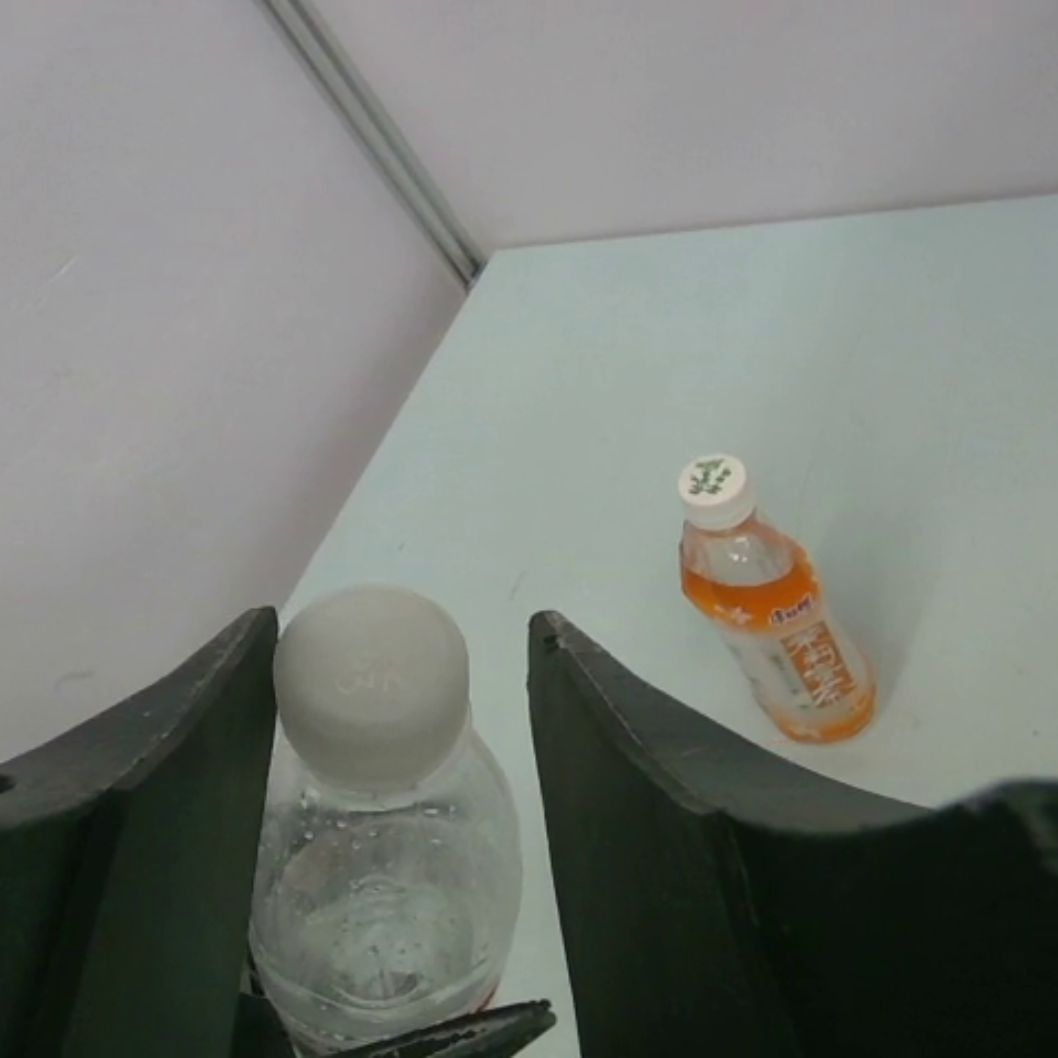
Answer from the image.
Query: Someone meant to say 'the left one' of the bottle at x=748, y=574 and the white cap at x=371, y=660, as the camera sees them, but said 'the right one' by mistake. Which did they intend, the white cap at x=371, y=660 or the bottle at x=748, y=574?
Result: The white cap
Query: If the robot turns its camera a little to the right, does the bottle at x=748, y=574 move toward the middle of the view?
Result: Yes
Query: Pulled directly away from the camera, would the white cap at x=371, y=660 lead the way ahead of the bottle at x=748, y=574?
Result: No
